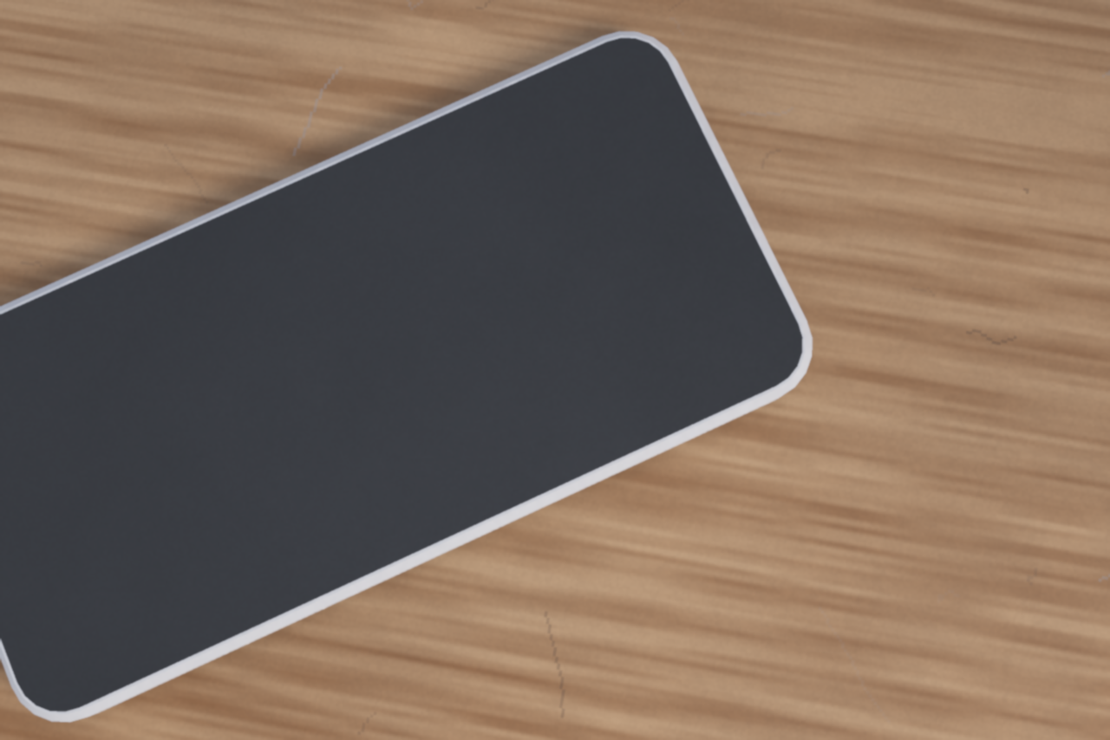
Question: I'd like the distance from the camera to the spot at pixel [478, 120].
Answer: 8.6 in

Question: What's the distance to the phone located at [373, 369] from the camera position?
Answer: 8.4 in

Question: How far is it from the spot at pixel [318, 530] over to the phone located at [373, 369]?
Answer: 1.2 in

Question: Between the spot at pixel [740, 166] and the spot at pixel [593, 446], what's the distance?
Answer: 2.4 in

